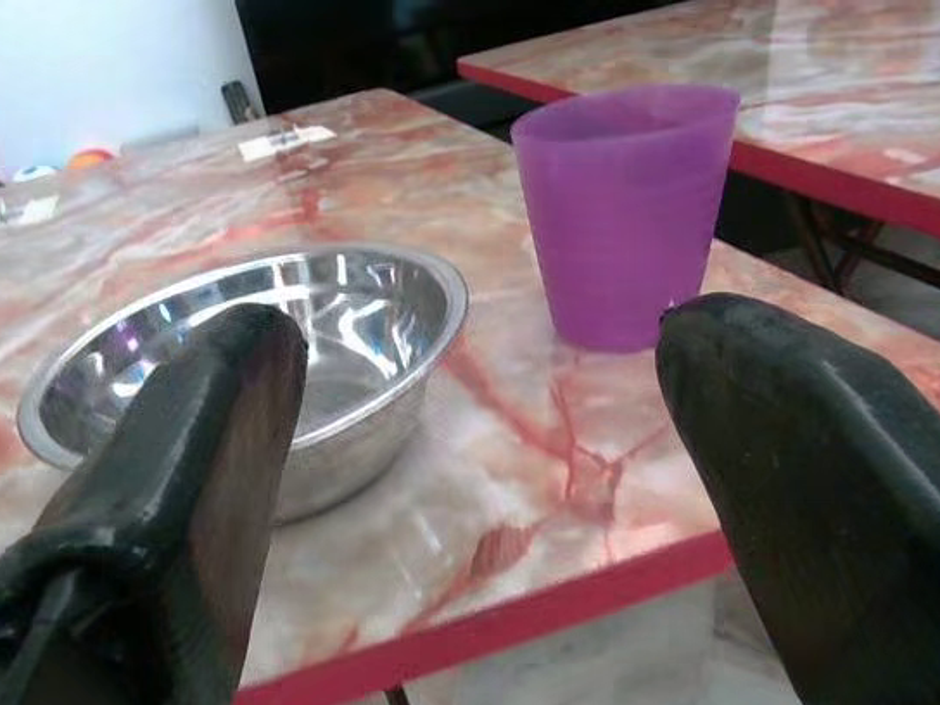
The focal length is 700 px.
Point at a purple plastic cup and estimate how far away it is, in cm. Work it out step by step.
Location: (626, 215)
Endpoints: (529, 218), (716, 218)
Apparent span = 716 - 529 = 187 px
True span ≈ 6.8 cm
Depth = focal length · true span / apparent span = 700 · 6.8 / 187 = 25.5 cm
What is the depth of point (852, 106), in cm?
45.6
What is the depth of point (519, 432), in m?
0.26
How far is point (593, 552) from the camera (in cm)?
20.6
